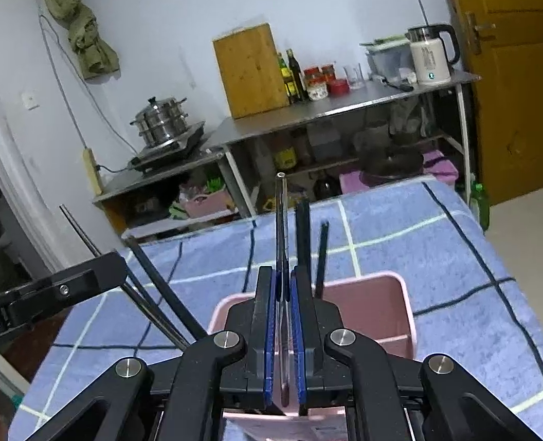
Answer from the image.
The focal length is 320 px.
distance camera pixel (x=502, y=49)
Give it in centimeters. 96.0
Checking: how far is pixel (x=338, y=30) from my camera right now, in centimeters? 133.2
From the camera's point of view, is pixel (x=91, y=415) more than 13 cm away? no
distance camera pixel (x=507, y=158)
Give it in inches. 47.9
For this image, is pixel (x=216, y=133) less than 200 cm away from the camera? yes
